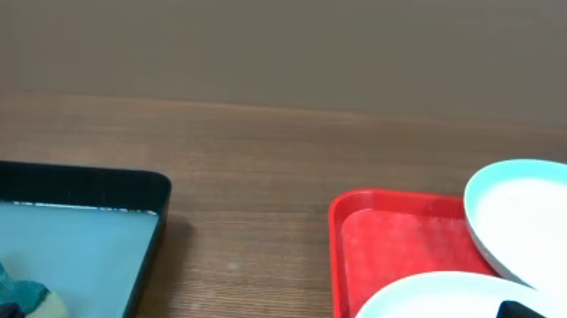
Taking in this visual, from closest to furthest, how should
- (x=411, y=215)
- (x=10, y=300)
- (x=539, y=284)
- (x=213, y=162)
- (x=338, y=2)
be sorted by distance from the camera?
(x=10, y=300), (x=539, y=284), (x=411, y=215), (x=213, y=162), (x=338, y=2)

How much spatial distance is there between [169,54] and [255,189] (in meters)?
0.245

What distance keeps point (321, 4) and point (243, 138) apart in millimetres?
183

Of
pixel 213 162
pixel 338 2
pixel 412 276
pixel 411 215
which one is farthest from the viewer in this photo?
pixel 338 2

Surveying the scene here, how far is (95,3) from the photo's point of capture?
55.1 centimetres

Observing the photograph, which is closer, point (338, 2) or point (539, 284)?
point (539, 284)

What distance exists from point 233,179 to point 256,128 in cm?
11.8

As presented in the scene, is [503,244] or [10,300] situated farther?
[503,244]

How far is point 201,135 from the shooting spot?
52.9 centimetres

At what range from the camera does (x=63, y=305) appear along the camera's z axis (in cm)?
27.9

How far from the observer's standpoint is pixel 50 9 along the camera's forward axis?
0.555 metres

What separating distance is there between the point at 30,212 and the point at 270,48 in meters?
0.333

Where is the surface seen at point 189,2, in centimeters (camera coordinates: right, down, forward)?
(-11.3, -18.8, 54.8)

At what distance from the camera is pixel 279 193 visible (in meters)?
0.439

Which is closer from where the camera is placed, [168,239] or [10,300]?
[10,300]

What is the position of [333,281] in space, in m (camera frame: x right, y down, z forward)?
(0.034, 0.086, 0.325)

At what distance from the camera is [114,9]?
55.4cm

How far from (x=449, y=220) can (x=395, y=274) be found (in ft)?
0.317

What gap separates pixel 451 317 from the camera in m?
0.317

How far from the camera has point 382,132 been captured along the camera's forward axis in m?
0.574

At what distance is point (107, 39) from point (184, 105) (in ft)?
0.414

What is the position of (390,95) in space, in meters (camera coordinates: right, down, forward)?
(0.138, -0.082, 0.610)

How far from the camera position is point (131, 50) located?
58.0cm
